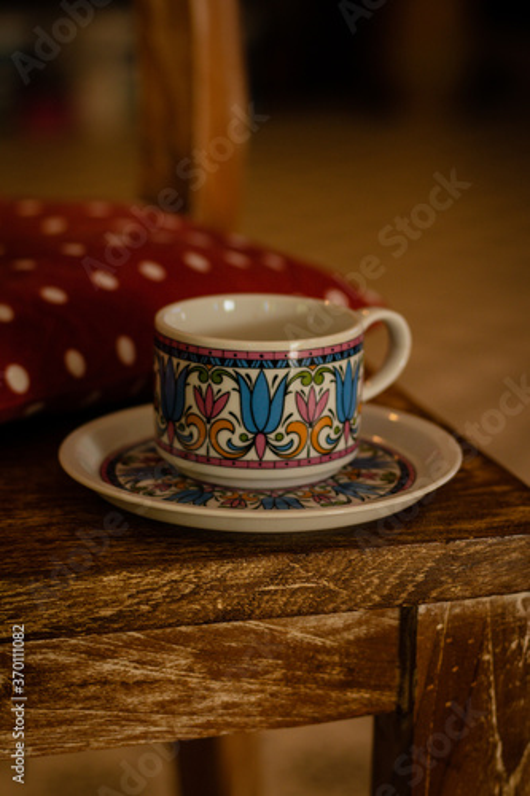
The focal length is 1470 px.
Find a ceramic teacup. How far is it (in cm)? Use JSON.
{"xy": [266, 387], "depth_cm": 54.4}
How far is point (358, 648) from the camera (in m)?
0.535
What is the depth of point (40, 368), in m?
0.656
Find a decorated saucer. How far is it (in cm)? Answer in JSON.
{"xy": [311, 507], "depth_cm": 54.0}
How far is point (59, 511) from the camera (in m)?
0.553
